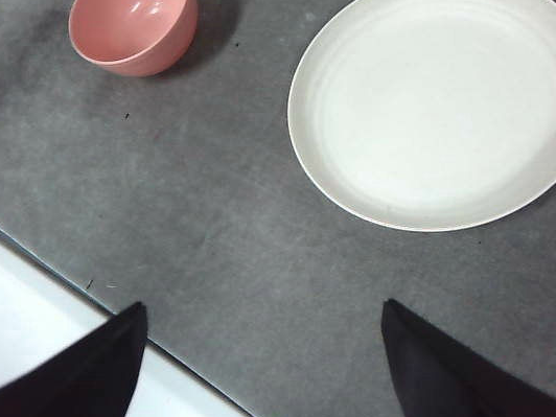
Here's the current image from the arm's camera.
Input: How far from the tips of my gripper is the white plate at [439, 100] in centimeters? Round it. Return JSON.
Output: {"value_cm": 28}
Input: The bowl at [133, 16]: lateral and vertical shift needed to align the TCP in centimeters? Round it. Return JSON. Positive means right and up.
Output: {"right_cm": -13, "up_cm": 8}
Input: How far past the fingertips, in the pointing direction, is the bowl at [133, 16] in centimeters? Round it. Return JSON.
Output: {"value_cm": 42}
